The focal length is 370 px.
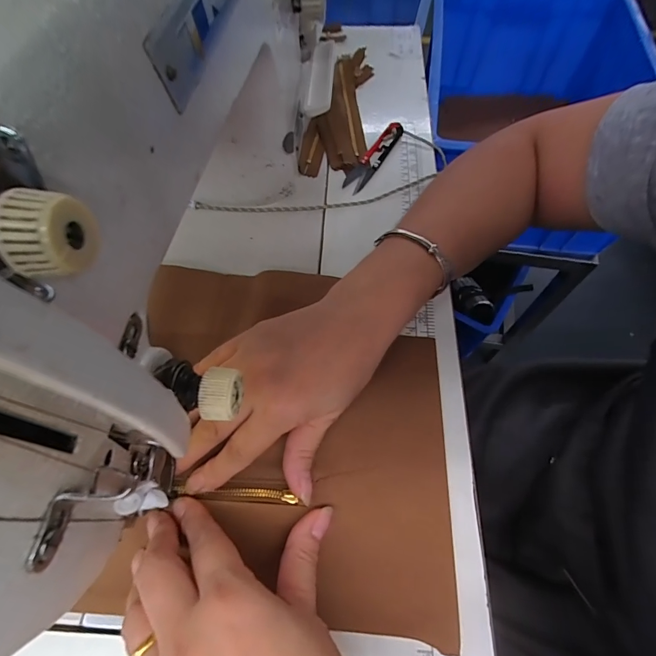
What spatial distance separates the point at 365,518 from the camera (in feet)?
0.737

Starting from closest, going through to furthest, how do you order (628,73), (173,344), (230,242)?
(173,344), (230,242), (628,73)

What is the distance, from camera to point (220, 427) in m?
0.229

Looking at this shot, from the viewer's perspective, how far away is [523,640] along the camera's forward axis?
30.8cm

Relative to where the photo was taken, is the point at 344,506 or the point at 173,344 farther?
the point at 173,344

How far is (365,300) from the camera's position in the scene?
232 millimetres

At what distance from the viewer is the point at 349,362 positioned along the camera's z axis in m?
0.221

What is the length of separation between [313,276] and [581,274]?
590mm

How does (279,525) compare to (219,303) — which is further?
(219,303)

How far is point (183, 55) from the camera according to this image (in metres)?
0.138

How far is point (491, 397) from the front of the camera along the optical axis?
15.99 inches

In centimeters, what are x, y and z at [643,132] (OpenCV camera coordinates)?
(19.6, -12.1, 22.8)

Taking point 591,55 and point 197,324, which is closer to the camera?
point 197,324

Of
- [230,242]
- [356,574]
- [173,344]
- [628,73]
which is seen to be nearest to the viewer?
[356,574]

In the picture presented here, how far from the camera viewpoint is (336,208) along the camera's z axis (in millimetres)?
355

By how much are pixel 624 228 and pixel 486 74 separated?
747 mm

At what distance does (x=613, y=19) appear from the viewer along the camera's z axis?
707 mm

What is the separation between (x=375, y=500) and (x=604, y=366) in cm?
33.4

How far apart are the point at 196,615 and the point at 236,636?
20mm

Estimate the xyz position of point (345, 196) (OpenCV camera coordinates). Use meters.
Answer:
(0.017, -0.129, 0.361)

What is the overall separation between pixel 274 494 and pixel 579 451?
305 mm

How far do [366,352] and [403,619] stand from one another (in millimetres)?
149

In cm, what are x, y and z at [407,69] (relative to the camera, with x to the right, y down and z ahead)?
(11.0, -35.8, 51.0)
